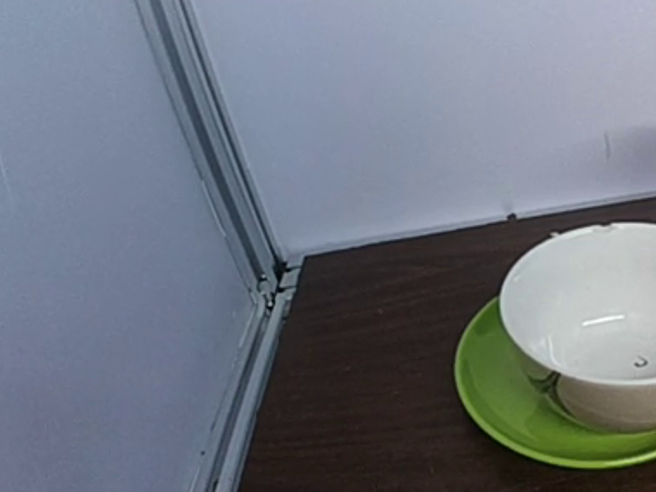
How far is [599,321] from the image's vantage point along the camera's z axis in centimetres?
28.3

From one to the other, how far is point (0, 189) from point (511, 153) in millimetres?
369

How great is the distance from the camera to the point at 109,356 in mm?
313

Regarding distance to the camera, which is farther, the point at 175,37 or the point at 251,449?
the point at 175,37

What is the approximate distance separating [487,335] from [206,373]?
0.207m

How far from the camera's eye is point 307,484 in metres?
0.287

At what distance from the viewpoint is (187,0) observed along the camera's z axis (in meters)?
0.429

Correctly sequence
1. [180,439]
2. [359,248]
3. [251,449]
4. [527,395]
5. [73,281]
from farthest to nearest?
[359,248] → [180,439] → [251,449] → [73,281] → [527,395]

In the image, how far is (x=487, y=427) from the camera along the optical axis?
0.257m

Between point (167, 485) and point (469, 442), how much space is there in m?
0.184

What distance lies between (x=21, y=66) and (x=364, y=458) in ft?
0.910

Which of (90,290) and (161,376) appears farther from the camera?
(161,376)

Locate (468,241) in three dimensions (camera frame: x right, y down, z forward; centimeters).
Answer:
(10.7, -0.4, 43.7)

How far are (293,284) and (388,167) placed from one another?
0.125m

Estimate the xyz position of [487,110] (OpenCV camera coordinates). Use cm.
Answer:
(12.3, -10.8, 43.7)

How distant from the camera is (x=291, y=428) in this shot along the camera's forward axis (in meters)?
0.326

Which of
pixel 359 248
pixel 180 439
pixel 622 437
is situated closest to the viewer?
pixel 622 437

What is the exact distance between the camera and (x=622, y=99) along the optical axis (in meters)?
0.409

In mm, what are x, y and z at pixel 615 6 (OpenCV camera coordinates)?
(209, -184, 373)

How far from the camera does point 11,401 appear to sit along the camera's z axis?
0.233 meters

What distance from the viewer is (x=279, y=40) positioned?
43.7 centimetres

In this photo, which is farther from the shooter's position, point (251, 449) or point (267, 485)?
point (251, 449)

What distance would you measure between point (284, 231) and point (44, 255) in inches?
10.64
